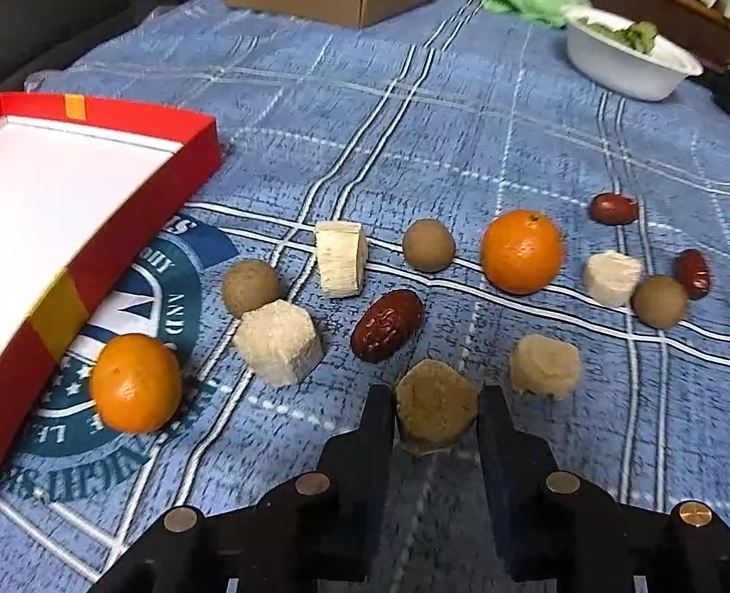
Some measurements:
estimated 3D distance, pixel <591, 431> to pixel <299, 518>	11 cm
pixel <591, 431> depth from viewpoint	14 cm
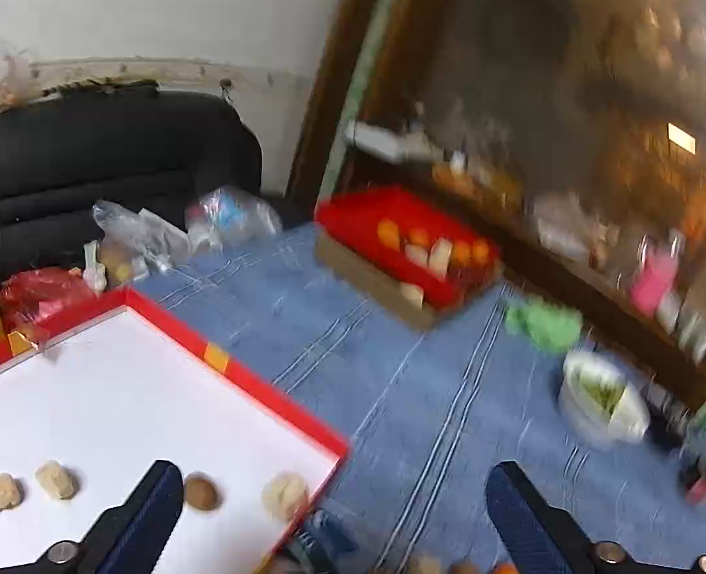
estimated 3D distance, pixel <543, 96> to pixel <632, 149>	30 cm
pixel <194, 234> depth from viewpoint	103 cm
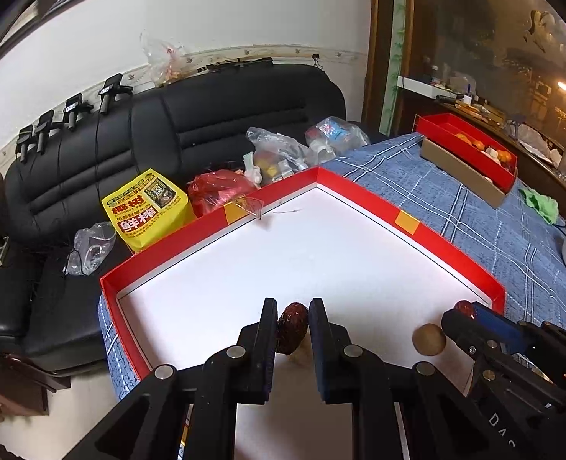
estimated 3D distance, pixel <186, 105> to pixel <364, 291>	99 cm
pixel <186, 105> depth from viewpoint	84 cm
